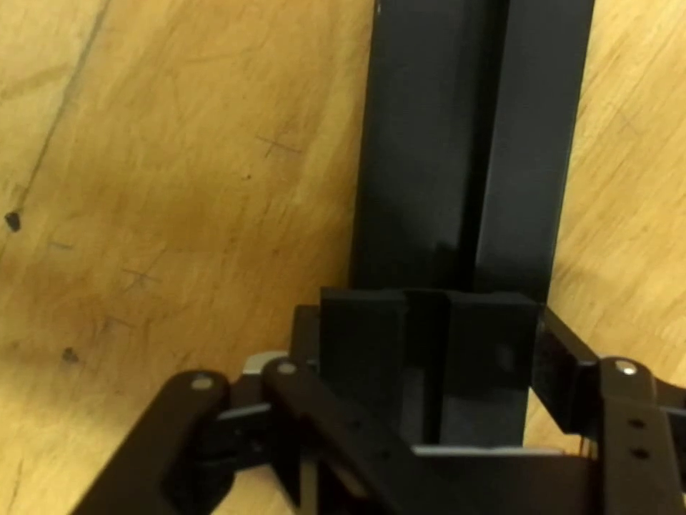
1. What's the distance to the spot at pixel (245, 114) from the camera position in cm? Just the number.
16.6
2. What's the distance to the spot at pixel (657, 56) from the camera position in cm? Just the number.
17.6
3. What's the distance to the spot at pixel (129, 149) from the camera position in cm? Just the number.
16.4
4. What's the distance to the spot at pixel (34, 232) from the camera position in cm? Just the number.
16.5
